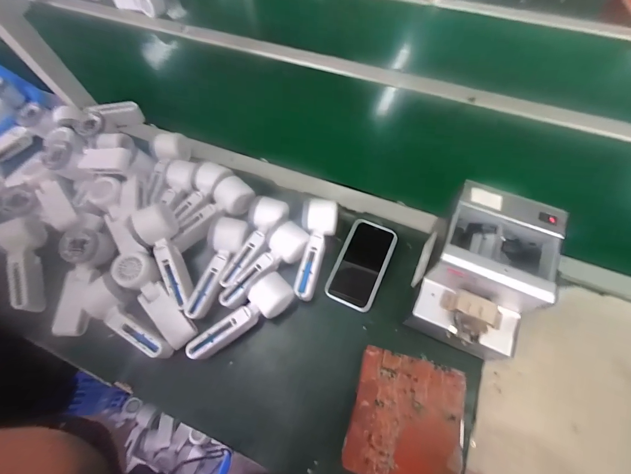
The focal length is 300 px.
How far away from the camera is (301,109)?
1175 mm

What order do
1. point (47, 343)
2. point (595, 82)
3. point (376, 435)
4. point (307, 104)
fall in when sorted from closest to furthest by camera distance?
point (376, 435)
point (47, 343)
point (307, 104)
point (595, 82)

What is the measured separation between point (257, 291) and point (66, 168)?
39.4 centimetres

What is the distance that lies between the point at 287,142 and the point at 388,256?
85.3 cm

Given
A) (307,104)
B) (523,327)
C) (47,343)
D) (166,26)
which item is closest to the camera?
(523,327)

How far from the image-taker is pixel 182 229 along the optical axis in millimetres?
491

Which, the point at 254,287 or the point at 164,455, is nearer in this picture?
the point at 254,287

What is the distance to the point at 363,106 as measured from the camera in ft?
4.093

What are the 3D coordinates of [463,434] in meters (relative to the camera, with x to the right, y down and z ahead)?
(0.191, 0.254, 0.388)

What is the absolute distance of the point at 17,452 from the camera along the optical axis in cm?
10.6

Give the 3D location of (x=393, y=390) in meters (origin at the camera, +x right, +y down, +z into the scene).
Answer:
(0.099, 0.195, 0.384)

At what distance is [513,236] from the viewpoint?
15.30 inches

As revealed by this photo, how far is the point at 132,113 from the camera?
60.5 cm

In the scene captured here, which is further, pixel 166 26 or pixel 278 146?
pixel 278 146

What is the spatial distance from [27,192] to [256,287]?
0.442 meters

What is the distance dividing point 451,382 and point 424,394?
0.127 feet

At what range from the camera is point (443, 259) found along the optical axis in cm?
35.0

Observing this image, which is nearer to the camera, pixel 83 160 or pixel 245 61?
pixel 83 160

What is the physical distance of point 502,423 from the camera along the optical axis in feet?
1.320

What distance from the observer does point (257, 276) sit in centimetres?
45.2

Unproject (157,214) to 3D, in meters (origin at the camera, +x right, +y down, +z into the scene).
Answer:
(-0.237, -0.034, 0.453)

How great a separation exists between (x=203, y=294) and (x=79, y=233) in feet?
0.743

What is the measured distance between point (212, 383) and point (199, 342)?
8.6 centimetres
